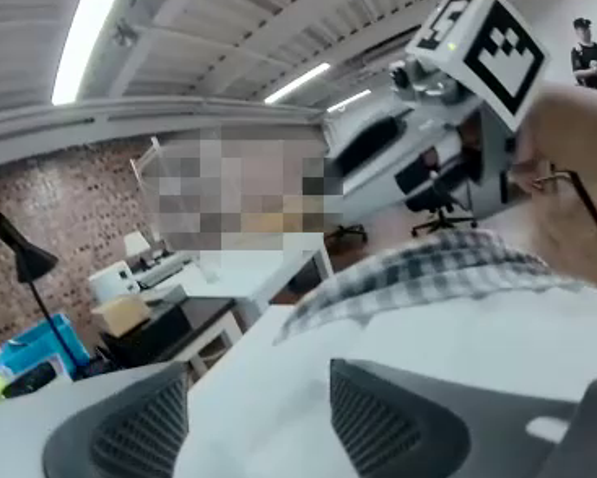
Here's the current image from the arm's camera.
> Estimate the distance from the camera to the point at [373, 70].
4.63m
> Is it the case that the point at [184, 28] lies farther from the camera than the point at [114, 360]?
yes
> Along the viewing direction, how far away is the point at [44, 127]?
1.63m
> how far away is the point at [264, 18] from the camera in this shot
2.36m
